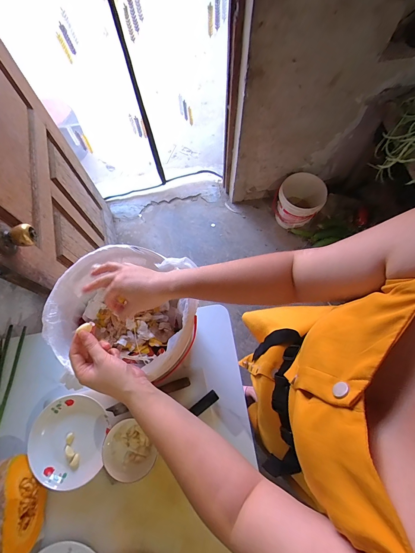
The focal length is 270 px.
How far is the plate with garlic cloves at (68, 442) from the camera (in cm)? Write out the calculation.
Edge pixels: (70, 393), (70, 491)
Physical size: about 23.0 cm
Size in pixels = 491 - 393 = 98 px
Distance = focal length * physical size / size in pixels = 270 * 23.0 / 98 = 63.4 cm
